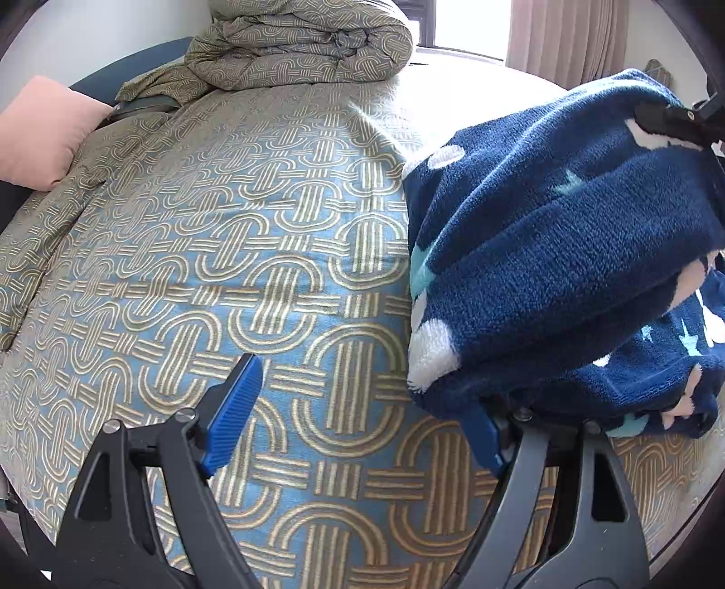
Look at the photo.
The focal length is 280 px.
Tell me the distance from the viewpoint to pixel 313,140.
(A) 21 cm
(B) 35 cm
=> B
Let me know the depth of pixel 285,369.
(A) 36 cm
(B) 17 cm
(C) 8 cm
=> B
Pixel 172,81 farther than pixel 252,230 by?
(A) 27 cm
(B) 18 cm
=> A
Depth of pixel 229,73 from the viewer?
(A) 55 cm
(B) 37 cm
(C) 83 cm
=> A
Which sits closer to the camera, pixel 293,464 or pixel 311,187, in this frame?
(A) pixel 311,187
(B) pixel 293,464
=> B
